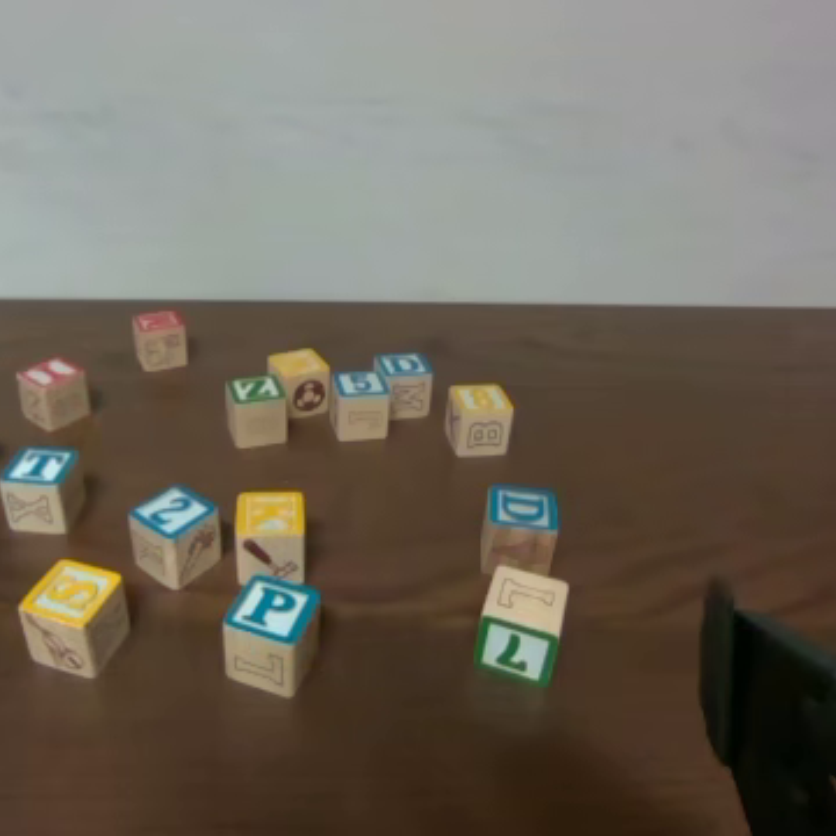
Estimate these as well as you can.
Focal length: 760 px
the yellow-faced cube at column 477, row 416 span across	37 millimetres
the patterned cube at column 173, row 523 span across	43 millimetres
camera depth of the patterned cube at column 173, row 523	333 millimetres
